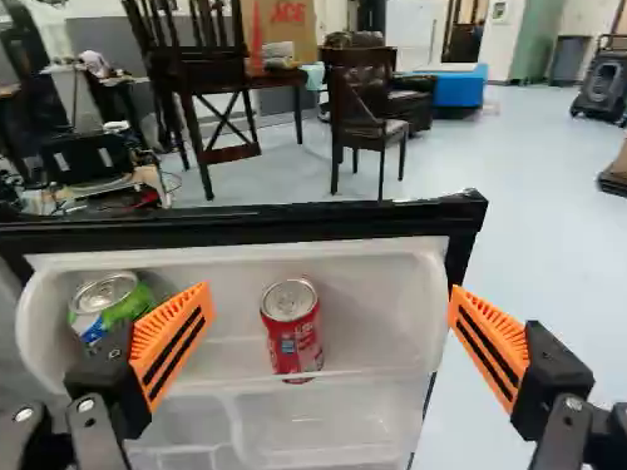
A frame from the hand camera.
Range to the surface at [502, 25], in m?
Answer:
5.27 meters
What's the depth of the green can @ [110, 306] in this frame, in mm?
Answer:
269 millimeters
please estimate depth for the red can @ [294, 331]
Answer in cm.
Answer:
27 centimeters
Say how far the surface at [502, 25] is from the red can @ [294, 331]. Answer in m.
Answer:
7.41 meters
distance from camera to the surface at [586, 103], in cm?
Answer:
338 centimeters
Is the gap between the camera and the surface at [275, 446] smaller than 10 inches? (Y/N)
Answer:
N
